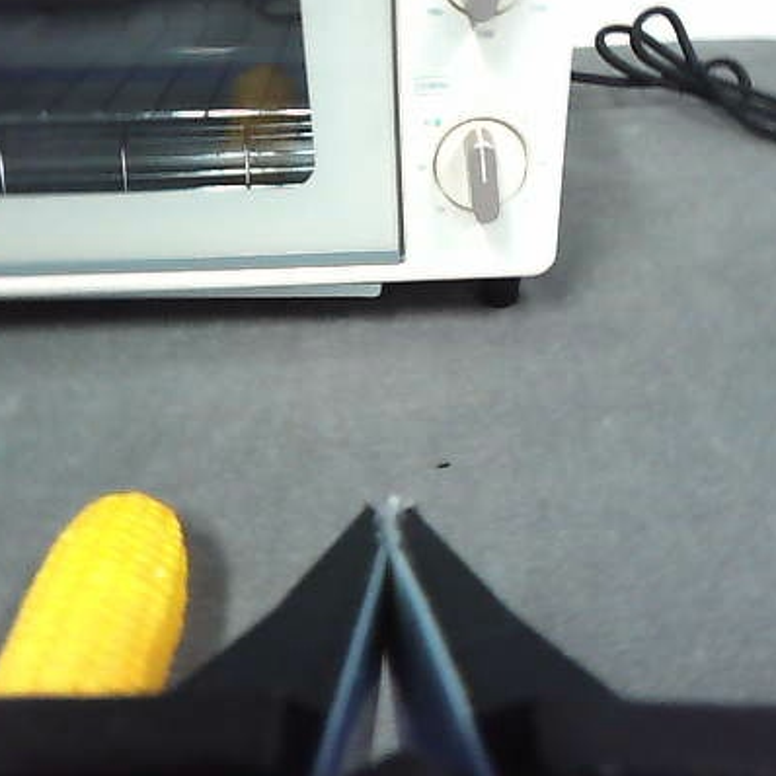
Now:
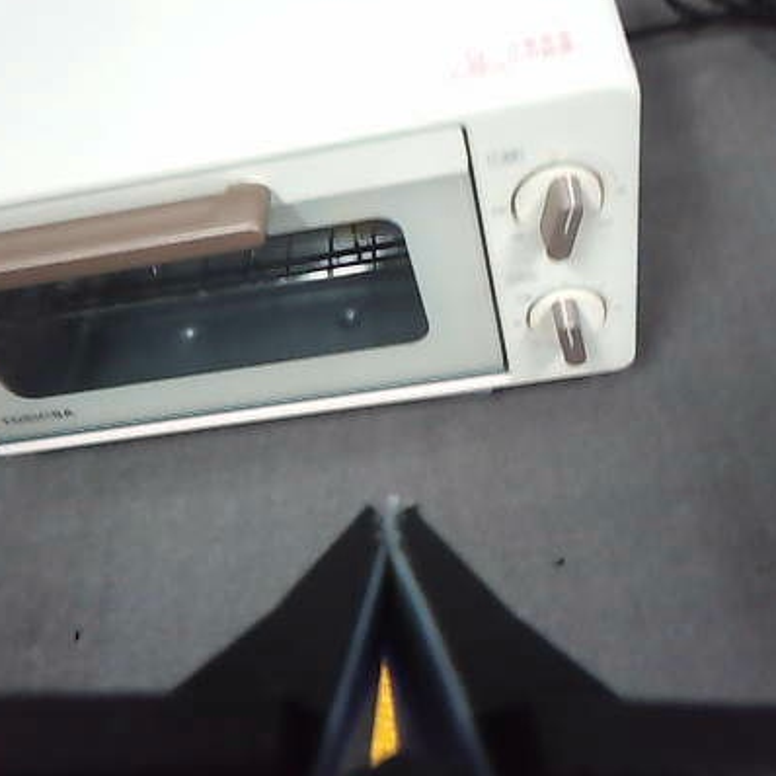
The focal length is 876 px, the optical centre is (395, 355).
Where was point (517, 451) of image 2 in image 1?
[404, 365]
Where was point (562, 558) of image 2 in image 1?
[448, 462]
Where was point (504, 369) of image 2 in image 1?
[397, 252]
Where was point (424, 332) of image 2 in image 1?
[305, 173]
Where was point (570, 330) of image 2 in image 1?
[483, 159]
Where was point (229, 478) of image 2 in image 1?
[28, 369]
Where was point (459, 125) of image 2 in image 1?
out of view
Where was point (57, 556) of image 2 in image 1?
out of view
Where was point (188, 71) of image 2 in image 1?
out of view
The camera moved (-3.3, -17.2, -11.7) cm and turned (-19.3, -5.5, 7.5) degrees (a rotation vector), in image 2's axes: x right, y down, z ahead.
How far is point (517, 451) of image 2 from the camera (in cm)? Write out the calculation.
In image 1: (404, 365)
Lens distortion: small
With the camera's turn undone = (404, 365) rotated by (19.3, 5.5, -7.5) degrees = (473, 52)
Parallax in y = 52 - 451 = -399 px
Pixels from centre = 52 - 355 = -303 px
Depth = (focal length * move down - pixels from centre * move ahead) / parallax = (876 * (-17.2) - (-303) * (-11.7)) / (-399) = (-15067.2 - 3545.1) / (-399) = -18612.3 / (-399) = 46.6 cm
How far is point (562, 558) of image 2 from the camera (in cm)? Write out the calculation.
In image 1: (448, 462)
Lens distortion: small
With the camera's turn undone = (448, 462) rotated by (19.3, 5.5, -7.5) degrees = (530, 150)
Parallax in y = 150 - 558 = -408 px
Pixels from centre = 150 - 355 = -205 px
Depth = (focal length * move down - pixels from centre * move ahead) / parallax = (876 * (-17.2) - (-205) * (-11.7)) / (-408) = (-15067.2 - 2398.5) / (-408) = -17465.7 / (-408) = 42.8 cm
